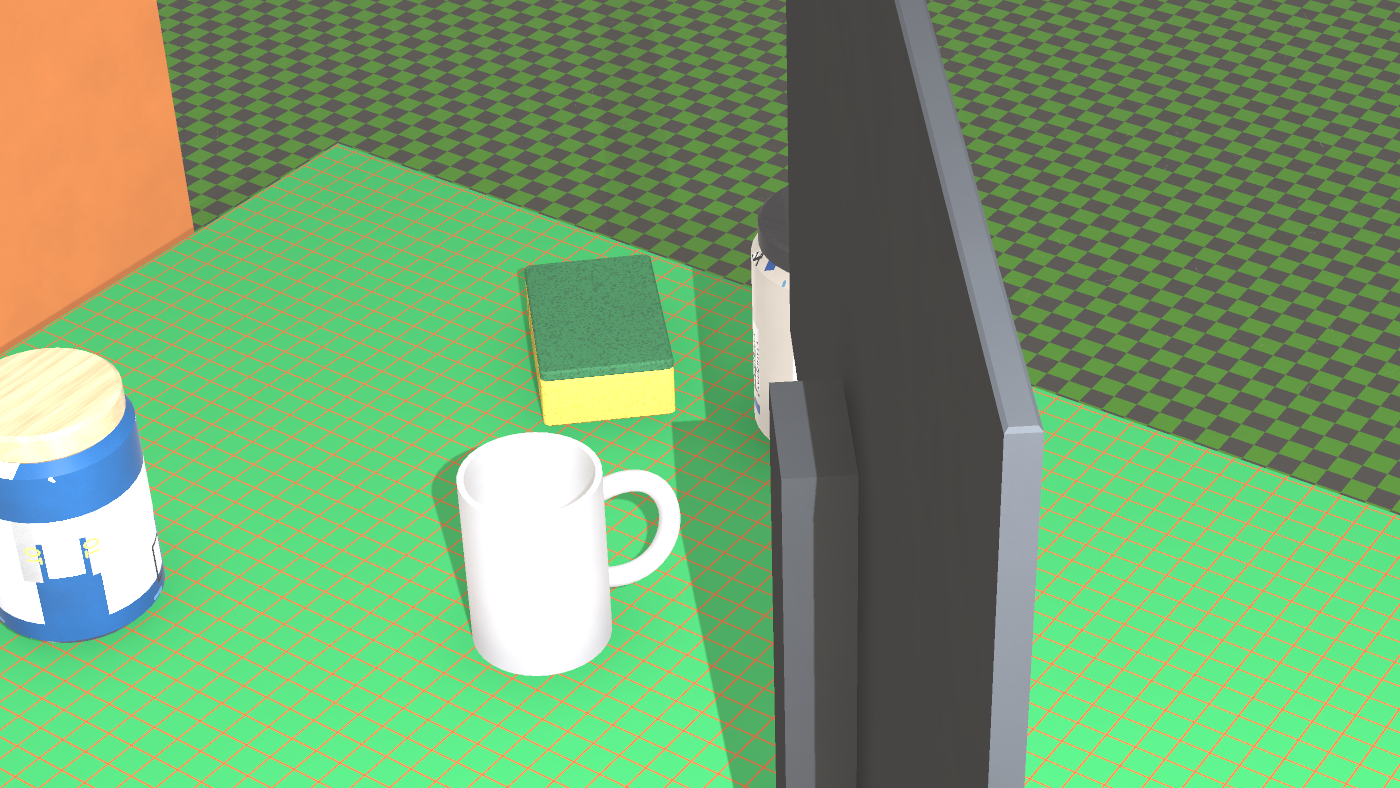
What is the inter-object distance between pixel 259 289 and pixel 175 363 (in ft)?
0.265

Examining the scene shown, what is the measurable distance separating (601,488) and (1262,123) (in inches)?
82.47

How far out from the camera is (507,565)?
1160mm

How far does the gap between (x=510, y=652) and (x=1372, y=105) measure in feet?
7.173

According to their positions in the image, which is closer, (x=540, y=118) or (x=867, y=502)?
(x=867, y=502)

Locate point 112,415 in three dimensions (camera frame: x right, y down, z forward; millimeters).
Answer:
(-264, 10, 1177)

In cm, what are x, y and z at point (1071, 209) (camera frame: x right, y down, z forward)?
(41.9, -20.8, 295.6)

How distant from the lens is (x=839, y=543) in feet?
2.825

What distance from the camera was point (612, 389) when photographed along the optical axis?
1345 millimetres

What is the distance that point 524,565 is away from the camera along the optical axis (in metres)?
1.158

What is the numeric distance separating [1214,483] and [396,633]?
410 millimetres

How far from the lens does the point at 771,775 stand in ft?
3.728

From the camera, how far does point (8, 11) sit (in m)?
1.564

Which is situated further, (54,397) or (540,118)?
(540,118)

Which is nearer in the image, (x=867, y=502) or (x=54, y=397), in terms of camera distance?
(x=867, y=502)

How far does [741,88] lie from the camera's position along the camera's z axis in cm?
321.5

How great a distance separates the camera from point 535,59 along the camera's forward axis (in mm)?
3294

